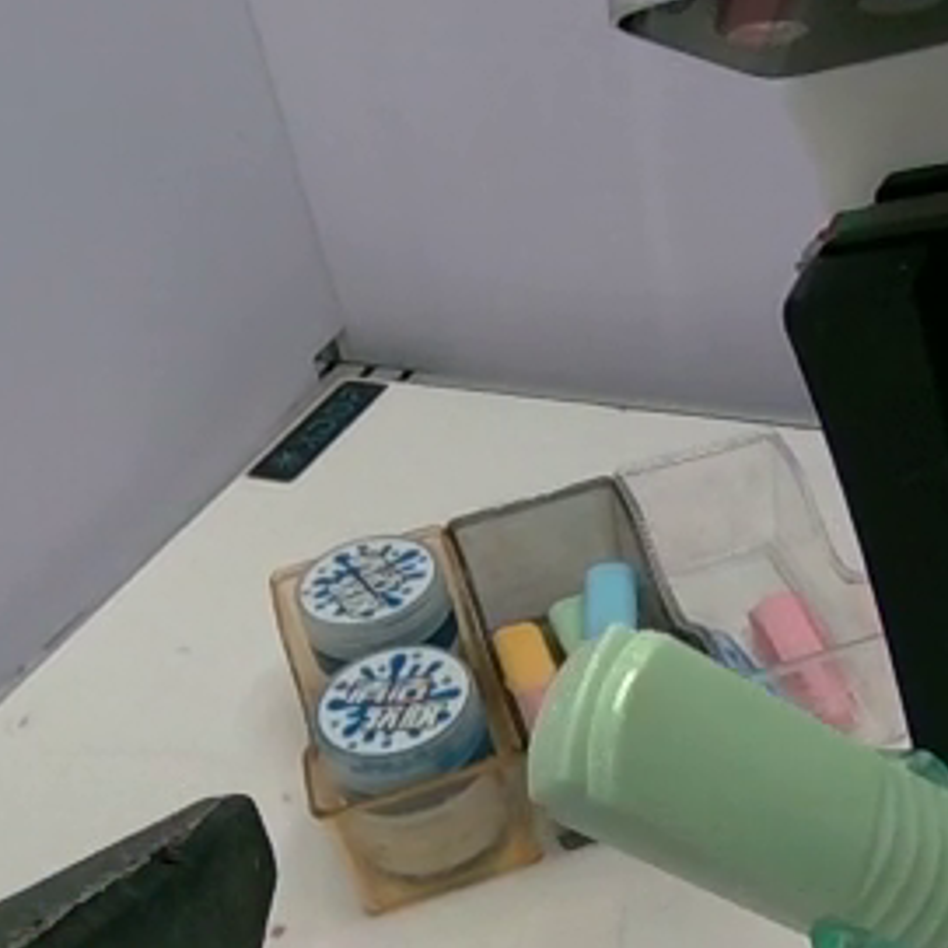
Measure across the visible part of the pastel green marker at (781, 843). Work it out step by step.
True size ≈ 2.0 cm
Endpoints: (751, 908), (833, 734)
Size in pixels = √((833 - 751)² + (908 - 734)²) = 192 px
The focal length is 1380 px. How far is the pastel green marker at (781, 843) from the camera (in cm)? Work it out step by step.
Depth = focal length · true size / size in pixels = 1380 · 2.0 / 192 = 14.4 cm
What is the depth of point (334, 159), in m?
0.838
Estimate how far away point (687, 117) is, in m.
0.736
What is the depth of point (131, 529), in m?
0.780
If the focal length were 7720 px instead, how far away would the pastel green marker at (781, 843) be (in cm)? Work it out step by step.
Depth = focal length · true size / size in pixels = 7720 · 2.0 / 192 = 80.4 cm
